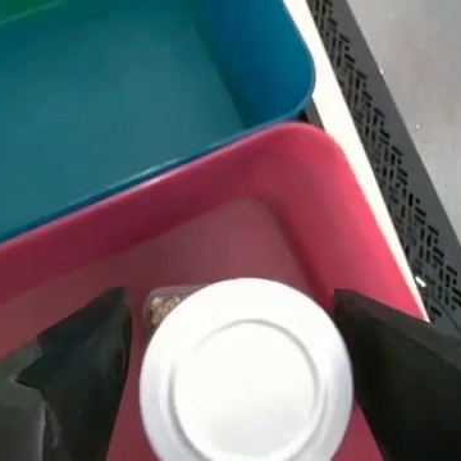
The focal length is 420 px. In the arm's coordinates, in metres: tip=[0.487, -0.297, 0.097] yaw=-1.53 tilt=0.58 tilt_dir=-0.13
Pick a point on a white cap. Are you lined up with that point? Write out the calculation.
White cap: at (167, 386)
Going straight down, the gripper lands at: (237, 302)
Offset right in the image ≈ -0.019 m
Offset up in the image ≈ -0.017 m
Image right, in the arm's axes = (cos(yaw), sin(yaw)) = (cos(-1.53), sin(-1.53)) = (0.041, -0.999)
Image up, in the arm's axes = (-sin(yaw), cos(yaw)) = (0.999, 0.041)
Move = offset right × image right + offset up × image up = -0.019 × (0.041, -0.999) + (-0.017) × (0.999, 0.041) = (-0.018, 0.018) m
New position = tip + move = (0.487, -0.297) + (-0.018, 0.018) = (0.469, -0.279) m
Length of the move = √((-0.018)² + 0.018²) = 0.025 m
Lined up (within 0.02 m)? 0.025 ≥ 0.02, so no
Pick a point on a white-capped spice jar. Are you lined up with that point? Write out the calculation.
White-capped spice jar: at (245, 373)
Going straight down, the gripper lands at: (237, 302)
Offset right in the image ≈ -0.004 m
Offset up in the image ≈ -0.015 m
Image right, in the arm's axes = (cos(yaw), sin(yaw)) = (cos(-1.53), sin(-1.53)) = (0.041, -0.999)
Image up, in the arm's axes = (-sin(yaw), cos(yaw)) = (0.999, 0.041)
Move = offset right × image right + offset up × image up = -0.004 × (0.041, -0.999) + (-0.015) × (0.999, 0.041) = (-0.015, 0.003) m
New position = tip + move = (0.487, -0.297) + (-0.015, 0.003) = (0.472, -0.294) m
Length of the move = √((-0.015)² + 0.003²) = 0.015 m
Lined up (within 0.02 m)? 0.015 < 0.02, so yes
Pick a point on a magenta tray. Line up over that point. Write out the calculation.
Magenta tray: at (204, 237)
Going straight down, the gripper lands at: (237, 302)
Offset right in the image ≈ 0.001 m
Offset up in the image ≈ 0.033 m
Image right, in the arm's axes = (cos(yaw), sin(yaw)) = (cos(-1.53), sin(-1.53)) = (0.041, -0.999)
Image up, in the arm's axes = (-sin(yaw), cos(yaw)) = (0.999, 0.041)
Move = offset right × image right + offset up × image up = 0.001 × (0.041, -0.999) + 0.033 × (0.999, 0.041) = (0.033, 0.000) m
New position = tip + move = (0.487, -0.297) + (0.033, 0.000) = (0.520, -0.297) m
Length of the move = √(0.033² + 0.000²) = 0.033 m
Lined up to begin with (within 0.02 m)? 0.033 ≥ 0.02, so no
